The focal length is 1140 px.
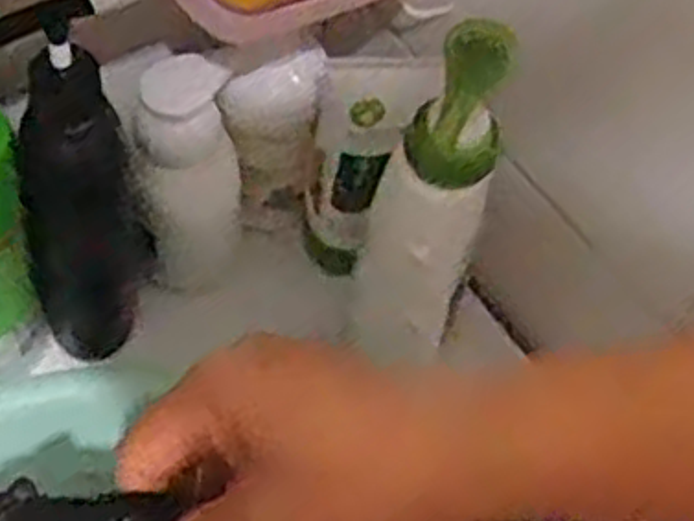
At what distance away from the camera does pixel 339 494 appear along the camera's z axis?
12.87 inches

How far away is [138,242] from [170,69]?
0.09 meters

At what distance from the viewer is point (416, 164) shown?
458 millimetres

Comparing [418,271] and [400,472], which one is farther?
[418,271]

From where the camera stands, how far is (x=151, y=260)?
0.56 m

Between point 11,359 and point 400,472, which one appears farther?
point 11,359

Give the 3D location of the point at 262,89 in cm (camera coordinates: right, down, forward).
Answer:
(-4.1, -8.4, 55.2)

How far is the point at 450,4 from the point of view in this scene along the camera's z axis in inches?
21.11

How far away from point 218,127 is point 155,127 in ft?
0.10

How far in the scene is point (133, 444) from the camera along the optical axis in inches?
14.07

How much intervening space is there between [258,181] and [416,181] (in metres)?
0.14

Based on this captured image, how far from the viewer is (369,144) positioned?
53.2 centimetres

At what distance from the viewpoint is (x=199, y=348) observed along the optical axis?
70.7cm

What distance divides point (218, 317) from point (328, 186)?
17.8cm

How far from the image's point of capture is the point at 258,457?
33.2cm

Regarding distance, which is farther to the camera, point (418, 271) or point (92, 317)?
point (92, 317)

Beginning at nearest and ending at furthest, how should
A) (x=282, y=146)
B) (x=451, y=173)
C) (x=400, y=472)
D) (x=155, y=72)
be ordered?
(x=400, y=472)
(x=451, y=173)
(x=155, y=72)
(x=282, y=146)

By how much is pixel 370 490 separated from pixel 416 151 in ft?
0.55

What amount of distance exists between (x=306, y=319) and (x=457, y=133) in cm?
29.4

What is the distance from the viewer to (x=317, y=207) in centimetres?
59.1

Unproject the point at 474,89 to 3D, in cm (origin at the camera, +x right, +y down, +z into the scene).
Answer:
(4.7, -6.4, 42.7)

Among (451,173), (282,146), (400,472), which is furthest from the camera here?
(282,146)

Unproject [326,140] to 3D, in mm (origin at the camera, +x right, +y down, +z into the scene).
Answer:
(-10, -57, 542)
